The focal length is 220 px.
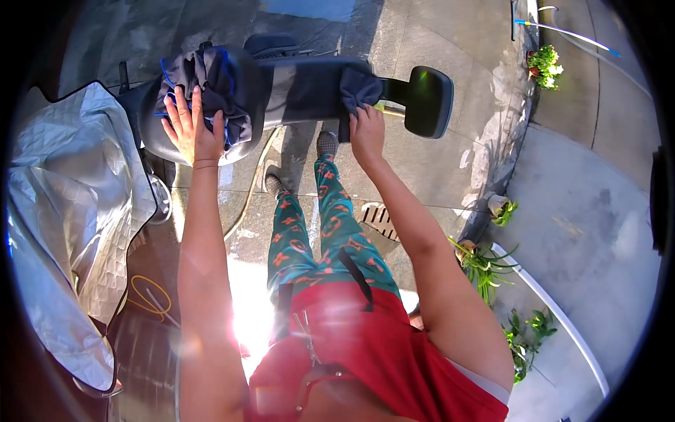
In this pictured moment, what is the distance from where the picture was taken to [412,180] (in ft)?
4.742

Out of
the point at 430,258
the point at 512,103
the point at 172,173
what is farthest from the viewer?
the point at 512,103

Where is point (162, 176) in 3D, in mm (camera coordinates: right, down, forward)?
(-972, -129, 901)

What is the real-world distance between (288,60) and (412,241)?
46.5 cm

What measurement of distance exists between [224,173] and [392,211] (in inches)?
38.44

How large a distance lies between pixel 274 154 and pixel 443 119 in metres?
0.894

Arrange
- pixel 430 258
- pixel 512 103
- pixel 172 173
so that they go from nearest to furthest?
pixel 430 258 < pixel 172 173 < pixel 512 103

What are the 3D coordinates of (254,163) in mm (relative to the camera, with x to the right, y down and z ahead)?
(-443, -188, 1070)

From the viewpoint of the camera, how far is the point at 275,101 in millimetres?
449

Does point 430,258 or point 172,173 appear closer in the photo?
point 430,258

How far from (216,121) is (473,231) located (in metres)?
2.373

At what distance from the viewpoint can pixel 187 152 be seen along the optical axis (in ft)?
1.081

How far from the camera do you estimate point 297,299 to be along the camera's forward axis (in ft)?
1.260

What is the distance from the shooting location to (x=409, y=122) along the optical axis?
464 mm

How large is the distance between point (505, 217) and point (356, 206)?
4.960ft

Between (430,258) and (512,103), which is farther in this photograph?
(512,103)

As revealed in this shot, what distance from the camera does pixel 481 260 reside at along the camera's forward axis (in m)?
1.765

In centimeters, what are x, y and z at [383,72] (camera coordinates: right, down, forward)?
(25.0, -69.9, 102.6)

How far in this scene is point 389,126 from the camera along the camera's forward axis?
119.3cm

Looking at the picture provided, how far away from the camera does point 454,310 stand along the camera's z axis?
21.1cm

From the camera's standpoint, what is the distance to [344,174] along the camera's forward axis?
4.197 feet

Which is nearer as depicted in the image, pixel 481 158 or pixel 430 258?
pixel 430 258

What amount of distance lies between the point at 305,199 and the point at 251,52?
2.866 feet
